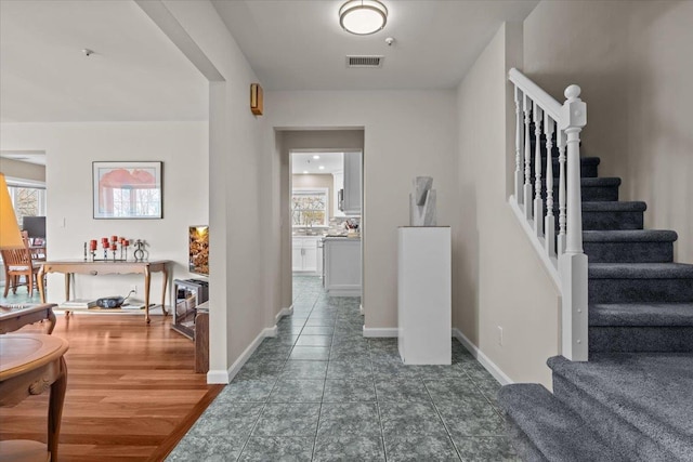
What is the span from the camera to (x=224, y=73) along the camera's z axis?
243 centimetres

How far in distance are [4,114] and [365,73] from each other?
4.59 m

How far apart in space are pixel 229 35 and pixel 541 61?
2.92 m

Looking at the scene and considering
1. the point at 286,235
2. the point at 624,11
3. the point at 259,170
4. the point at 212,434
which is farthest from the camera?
the point at 286,235

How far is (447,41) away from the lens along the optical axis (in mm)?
2689

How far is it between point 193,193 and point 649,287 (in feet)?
15.5

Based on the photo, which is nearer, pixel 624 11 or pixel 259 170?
pixel 624 11

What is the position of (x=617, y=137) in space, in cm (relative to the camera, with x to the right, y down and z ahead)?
(203, -70, 251)

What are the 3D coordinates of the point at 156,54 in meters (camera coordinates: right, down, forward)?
(-1.61, -1.49, 2.84)

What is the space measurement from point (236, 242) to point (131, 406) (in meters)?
1.26

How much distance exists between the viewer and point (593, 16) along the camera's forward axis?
106 inches

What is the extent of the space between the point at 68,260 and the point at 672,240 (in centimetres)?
610

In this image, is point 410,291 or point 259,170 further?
point 259,170

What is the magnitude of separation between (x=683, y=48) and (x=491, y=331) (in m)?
2.15

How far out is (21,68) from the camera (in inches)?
120

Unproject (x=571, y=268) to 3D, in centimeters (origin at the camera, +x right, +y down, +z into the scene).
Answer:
(104, 17, 155)

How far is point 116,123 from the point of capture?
457 cm

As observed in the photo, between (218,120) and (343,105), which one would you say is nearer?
(218,120)

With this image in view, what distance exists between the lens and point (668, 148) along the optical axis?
2.08m

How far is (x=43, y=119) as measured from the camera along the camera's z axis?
4.46m

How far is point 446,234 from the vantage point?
279 centimetres

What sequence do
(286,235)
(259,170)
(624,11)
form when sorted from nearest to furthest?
1. (624,11)
2. (259,170)
3. (286,235)

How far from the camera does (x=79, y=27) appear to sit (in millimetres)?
2430
